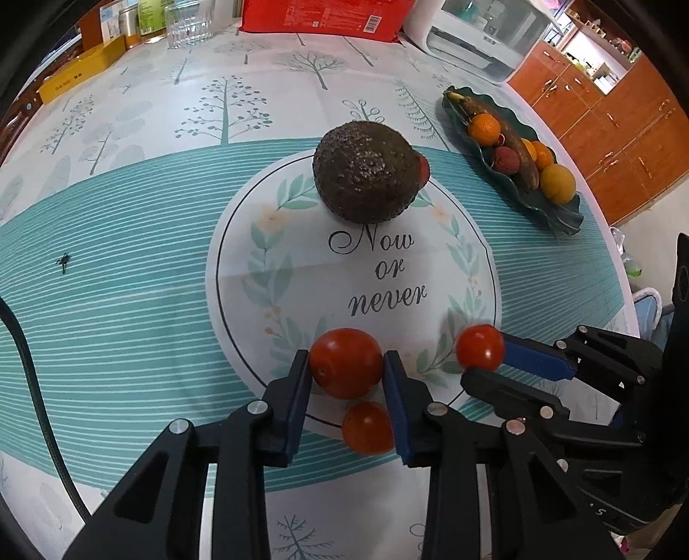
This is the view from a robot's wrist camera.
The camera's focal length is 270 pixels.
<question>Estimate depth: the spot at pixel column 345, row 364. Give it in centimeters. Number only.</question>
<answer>10</answer>
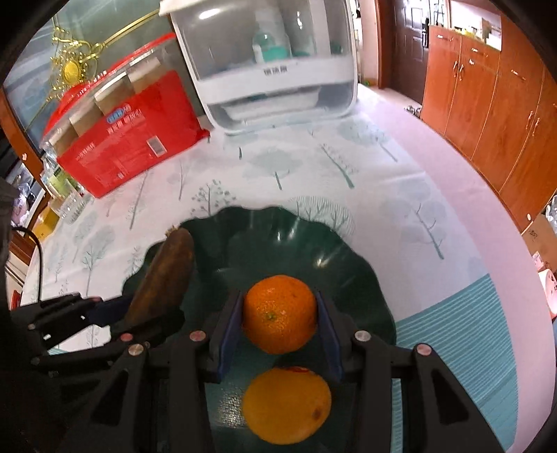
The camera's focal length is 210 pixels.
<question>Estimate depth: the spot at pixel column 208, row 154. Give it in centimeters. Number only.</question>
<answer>31</answer>
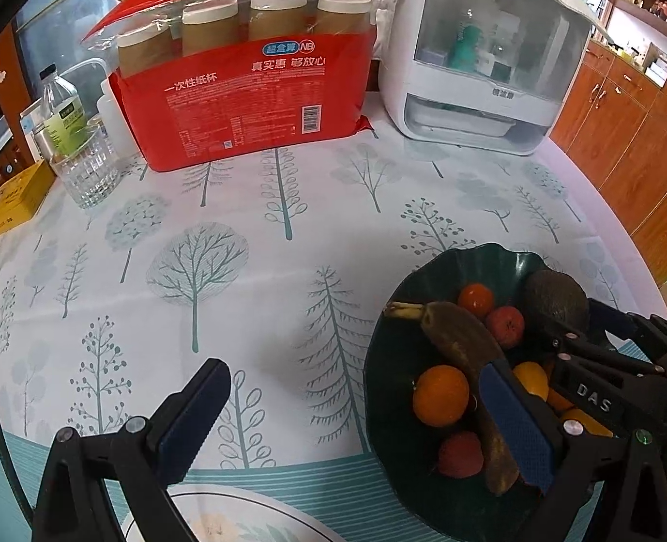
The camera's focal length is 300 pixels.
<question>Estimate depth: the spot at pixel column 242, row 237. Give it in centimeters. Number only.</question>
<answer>26</answer>
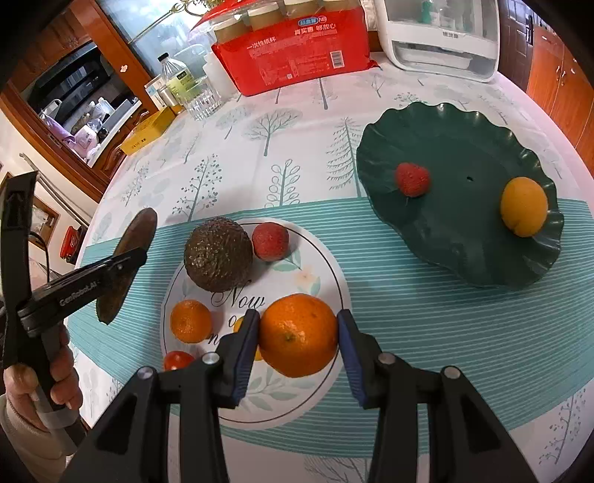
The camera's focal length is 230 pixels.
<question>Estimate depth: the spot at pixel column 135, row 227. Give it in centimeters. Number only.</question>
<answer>19</answer>
